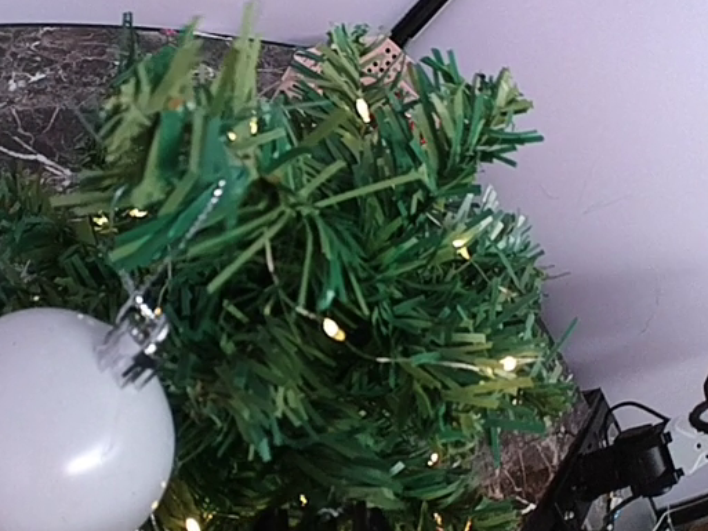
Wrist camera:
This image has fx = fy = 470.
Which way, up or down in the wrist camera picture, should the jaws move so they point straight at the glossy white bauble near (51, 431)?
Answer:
up
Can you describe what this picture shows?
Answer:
It shows a close view of an artificial green Christmas tree with small warm lights and a shiny white bauble, next to a pale wall with some black equipment at the lower right.
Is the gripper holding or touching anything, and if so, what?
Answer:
No gripper can be clearly seen holding anything.
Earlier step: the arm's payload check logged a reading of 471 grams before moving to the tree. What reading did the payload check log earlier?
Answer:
The payload check logged 471 grams.
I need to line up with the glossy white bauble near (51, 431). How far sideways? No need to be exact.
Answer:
left: 4 cm
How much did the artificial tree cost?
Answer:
Can't tell from the photo.
